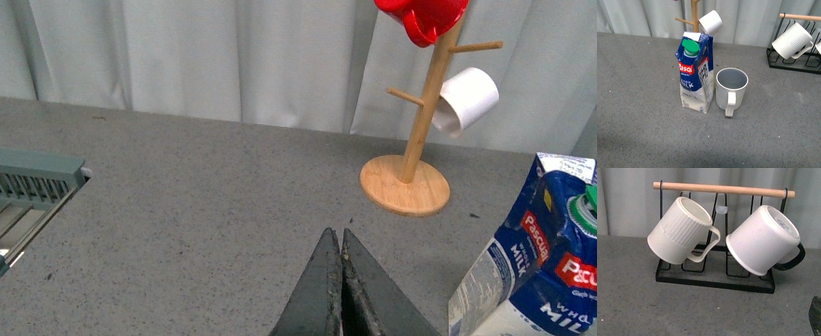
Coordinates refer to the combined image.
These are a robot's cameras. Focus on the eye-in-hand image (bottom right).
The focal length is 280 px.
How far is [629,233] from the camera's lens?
2.228 ft

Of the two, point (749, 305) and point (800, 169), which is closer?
point (749, 305)

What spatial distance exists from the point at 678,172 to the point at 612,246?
22.7 cm

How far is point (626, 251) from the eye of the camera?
62.2 cm

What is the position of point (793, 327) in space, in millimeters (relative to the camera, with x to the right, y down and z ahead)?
(133, 121, 483)

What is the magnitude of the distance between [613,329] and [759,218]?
0.291 meters

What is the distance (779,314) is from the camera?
1.654ft

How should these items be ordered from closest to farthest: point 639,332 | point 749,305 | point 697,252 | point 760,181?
point 639,332
point 749,305
point 697,252
point 760,181

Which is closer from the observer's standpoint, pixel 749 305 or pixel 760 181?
pixel 749 305

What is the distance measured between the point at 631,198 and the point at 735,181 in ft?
0.788

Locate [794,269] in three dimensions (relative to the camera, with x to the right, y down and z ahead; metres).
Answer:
(0.175, 0.035, 0.623)

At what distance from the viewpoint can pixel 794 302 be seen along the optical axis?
0.534m

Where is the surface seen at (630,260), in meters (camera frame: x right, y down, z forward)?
(-0.170, 0.019, 0.594)

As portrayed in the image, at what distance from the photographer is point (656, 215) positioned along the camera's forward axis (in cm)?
63.2

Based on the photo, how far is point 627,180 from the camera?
603mm

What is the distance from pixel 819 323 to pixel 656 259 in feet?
1.726

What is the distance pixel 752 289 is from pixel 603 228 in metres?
0.380

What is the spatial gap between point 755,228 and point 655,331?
22.9cm

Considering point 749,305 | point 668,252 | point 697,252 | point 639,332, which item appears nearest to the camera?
point 639,332

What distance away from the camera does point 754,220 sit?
18.59 inches

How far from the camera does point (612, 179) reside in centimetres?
60.9

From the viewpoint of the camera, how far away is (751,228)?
1.546 ft

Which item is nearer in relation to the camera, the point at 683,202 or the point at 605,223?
the point at 683,202
